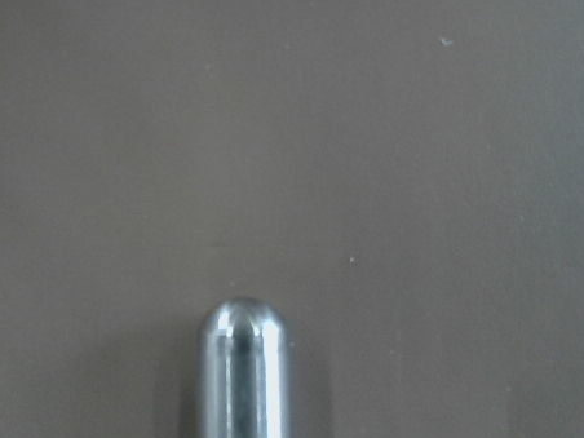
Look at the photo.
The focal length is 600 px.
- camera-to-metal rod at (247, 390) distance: 0.15 m.
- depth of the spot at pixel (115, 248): 0.17 m.
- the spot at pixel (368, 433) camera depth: 0.17 m.
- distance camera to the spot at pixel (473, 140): 0.17 m.
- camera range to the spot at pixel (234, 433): 0.15 m.
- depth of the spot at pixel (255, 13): 0.17 m.
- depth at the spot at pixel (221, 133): 0.17 m.
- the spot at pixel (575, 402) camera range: 0.17 m.
